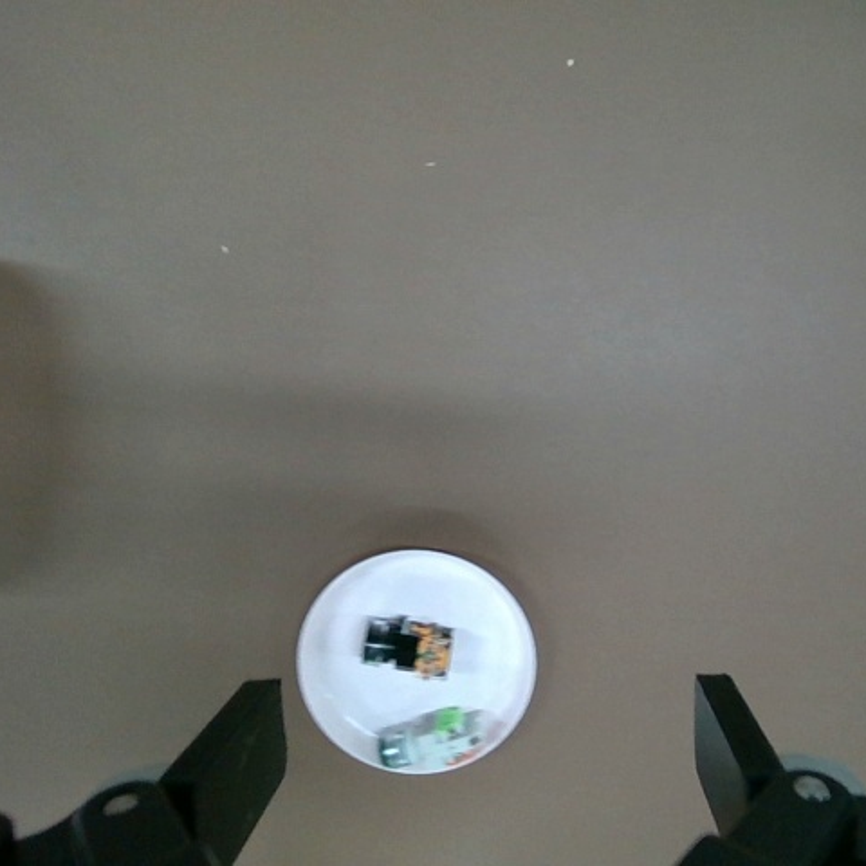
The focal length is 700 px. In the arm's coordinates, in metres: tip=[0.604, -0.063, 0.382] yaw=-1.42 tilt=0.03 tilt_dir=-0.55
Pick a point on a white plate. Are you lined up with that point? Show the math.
White plate: pixel (356, 699)
Where the gripper would land: (507, 466)
Gap right in the picture ~ -0.126 m
Gap up in the picture ~ -0.188 m
Picture right, in the arm's axes = (cos(yaw), sin(yaw)) = (cos(-1.42), sin(-1.42)) = (0.150, -0.989)
Picture up, in the arm's axes = (-sin(yaw), cos(yaw)) = (0.989, 0.150)
Move = gap right * picture right + gap up * picture up = -0.126 * (0.150, -0.989) + (-0.188) * (0.989, 0.150) = (-0.205, 0.096) m
New position = tip + move = (0.604, -0.063) + (-0.205, 0.096) = (0.399, 0.033) m
Distance to move = sqrt((-0.205)**2 + 0.096**2) = 0.226 m
Lined up (within 0.02 m)? 0.226 >= 0.02, so no
